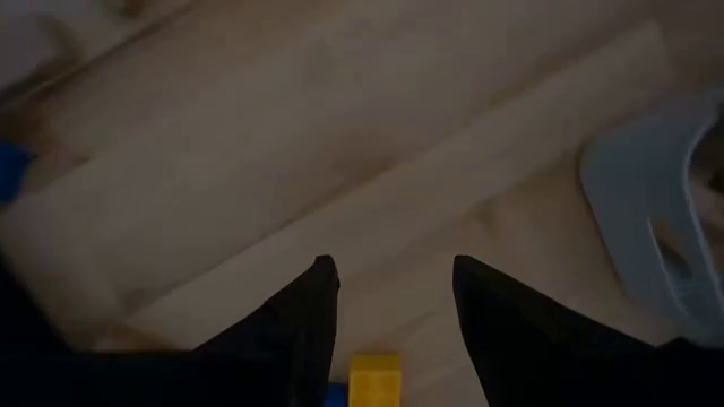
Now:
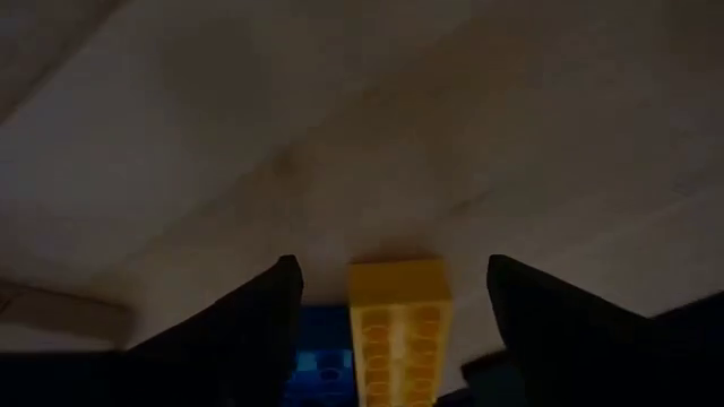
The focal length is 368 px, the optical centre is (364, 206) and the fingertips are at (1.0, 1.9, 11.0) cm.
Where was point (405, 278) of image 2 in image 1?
[381, 361]
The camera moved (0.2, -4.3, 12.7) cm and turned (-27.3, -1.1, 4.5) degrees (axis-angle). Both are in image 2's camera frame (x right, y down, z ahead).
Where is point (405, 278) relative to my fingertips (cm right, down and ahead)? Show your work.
Match in image 1: (381, 361)
Lens distortion: small
With the camera's turn undone = (381, 361) rotated by (27.3, 1.1, -4.5) degrees = (391, 176)
Disparity in y = 176 − 278 = -102 px
Pixels from centre = 176 − 206 = -30 px
Depth = (focal length × move down − pixels from centre × move ahead) / disparity = (368 × (-4.3) − (-30) × 12.7) / (-102) = (-1582.4 − (-381)) / (-102) = -1201.4 / (-102) = 11.8 cm
Right of the camera = (x − centre x) × depth / focal length = (405 − 364) × 11.8 / 368 = 1.3 cm
Down from the camera = (y − centre y) × depth / focal length = (278 − 206) × 11.8 / 368 = 2.3 cm
Offset = (right, down, depth) − fingertips = (1.3, 2.3, 11.8) − (1.0, 1.9, 11.0) = (0.3, 0.4, 0.8) cm
Would closing now pinch that exact spot? maybe
